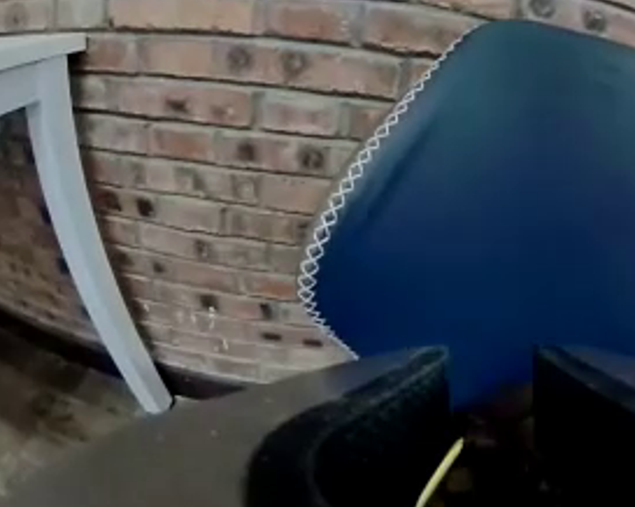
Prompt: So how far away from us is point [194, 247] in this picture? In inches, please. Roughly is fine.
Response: Somewhere near 24 inches.

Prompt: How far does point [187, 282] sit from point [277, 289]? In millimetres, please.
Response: Somewhere around 167 millimetres.

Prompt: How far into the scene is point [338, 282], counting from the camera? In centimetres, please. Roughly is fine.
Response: About 24 centimetres from the camera.

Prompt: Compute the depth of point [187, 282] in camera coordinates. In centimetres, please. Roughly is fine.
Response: The camera is 66 centimetres from point [187, 282].

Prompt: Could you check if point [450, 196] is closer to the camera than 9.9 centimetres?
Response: no

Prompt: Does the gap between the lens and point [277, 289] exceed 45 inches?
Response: no

